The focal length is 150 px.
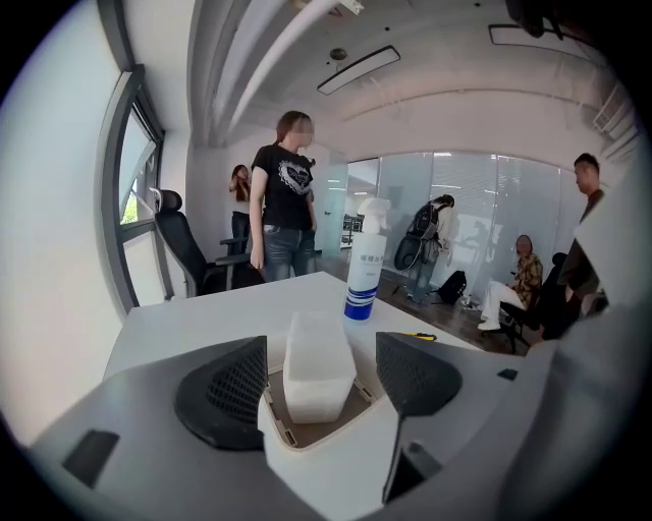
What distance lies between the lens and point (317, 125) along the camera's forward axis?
2.697 metres

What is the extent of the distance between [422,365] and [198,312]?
404 millimetres

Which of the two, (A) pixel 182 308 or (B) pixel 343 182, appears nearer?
(A) pixel 182 308

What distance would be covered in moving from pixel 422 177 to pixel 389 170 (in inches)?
27.47

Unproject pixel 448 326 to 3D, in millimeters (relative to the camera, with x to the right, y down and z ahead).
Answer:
(1327, 701, 1278)

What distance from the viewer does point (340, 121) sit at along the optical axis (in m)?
2.993

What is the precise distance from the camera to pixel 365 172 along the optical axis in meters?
3.161

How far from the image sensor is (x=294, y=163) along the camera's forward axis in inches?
30.22

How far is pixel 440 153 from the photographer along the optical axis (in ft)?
6.232

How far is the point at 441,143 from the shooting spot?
1817 mm

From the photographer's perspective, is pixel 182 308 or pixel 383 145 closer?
pixel 182 308

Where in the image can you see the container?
(319,382)

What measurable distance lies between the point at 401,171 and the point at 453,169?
952mm

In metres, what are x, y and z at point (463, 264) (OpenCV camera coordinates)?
(2.220, 0.065, 1.937)

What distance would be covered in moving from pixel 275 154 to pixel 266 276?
67.6cm

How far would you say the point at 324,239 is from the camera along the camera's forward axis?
137.11 inches

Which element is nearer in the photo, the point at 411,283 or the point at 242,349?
the point at 242,349

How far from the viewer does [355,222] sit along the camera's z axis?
12.054ft
